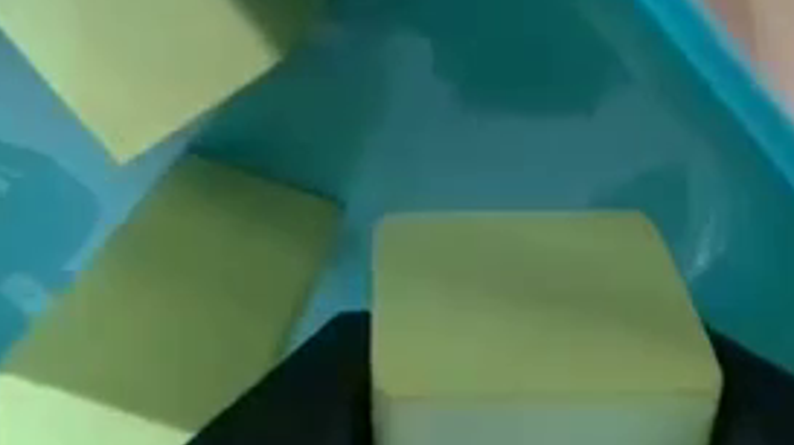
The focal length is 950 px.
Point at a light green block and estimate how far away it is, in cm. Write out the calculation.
Location: (539, 391)
Endpoints: (374, 426), (714, 422)
Span in pixels = √((714 − 374)² + (426 − 422)²) = 340 px
Real span ≈ 2.9 cm
Depth = focal length × real span ÷ span in pixels = 950 × 2.9 ÷ 340 = 8.1 cm
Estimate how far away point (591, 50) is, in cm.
13.4
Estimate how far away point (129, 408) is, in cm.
10.6
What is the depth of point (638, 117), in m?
0.138
